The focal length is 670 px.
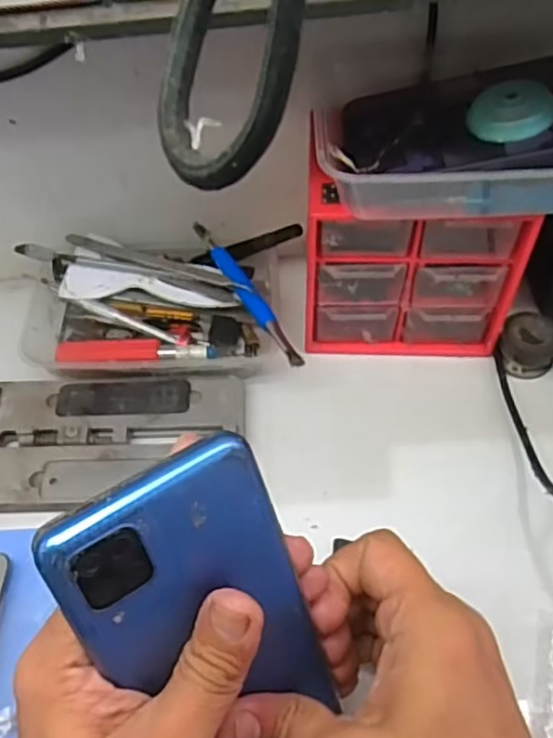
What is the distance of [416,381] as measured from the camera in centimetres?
44.2

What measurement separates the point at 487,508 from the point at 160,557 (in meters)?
0.240

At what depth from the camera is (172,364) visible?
1.379ft

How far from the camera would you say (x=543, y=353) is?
0.433 metres

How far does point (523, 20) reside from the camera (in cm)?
40.1

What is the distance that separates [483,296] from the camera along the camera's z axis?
42.8 cm

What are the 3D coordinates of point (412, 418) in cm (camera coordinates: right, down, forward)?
(8.5, 3.2, 42.5)

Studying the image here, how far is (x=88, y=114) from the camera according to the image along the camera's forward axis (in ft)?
1.349

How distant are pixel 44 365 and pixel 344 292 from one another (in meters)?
0.200

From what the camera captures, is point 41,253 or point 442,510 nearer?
point 442,510

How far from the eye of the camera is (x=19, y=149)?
16.89 inches

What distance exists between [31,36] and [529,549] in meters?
0.346

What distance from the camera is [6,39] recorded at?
25.1 cm

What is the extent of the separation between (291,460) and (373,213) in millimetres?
152

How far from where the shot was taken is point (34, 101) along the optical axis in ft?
1.325

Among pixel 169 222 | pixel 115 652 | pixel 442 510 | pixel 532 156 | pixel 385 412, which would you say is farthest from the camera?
pixel 169 222

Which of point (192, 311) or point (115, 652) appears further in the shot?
point (192, 311)

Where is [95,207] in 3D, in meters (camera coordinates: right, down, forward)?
(-0.126, -0.111, 0.461)

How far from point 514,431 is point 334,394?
111mm

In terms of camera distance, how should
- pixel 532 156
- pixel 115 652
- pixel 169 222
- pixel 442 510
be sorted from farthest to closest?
pixel 169 222 > pixel 442 510 > pixel 532 156 > pixel 115 652

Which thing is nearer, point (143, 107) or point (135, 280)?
point (143, 107)

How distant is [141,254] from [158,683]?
0.314m

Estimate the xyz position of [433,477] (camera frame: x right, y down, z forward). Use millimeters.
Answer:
(93, 65, 401)
